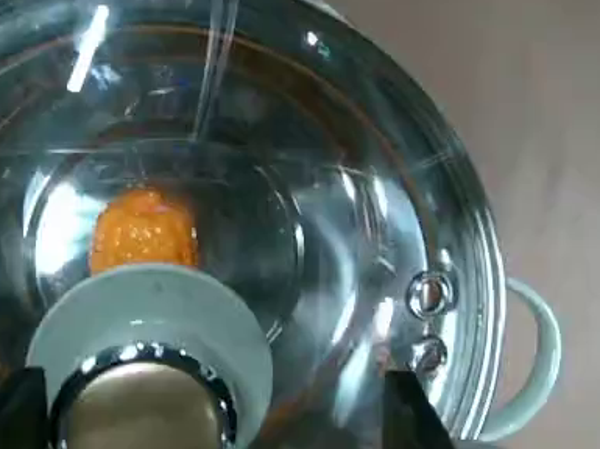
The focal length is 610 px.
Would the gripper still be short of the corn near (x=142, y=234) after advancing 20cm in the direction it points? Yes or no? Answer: no
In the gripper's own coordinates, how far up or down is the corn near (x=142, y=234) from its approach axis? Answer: 2.3cm up
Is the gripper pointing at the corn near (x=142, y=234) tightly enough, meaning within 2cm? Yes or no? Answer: no
